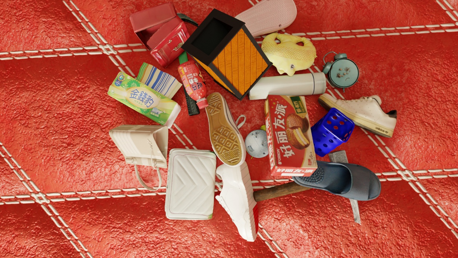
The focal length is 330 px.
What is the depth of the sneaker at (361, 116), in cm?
96.3
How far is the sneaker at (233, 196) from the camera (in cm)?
96.1
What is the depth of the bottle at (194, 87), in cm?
95.9
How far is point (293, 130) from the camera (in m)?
0.892
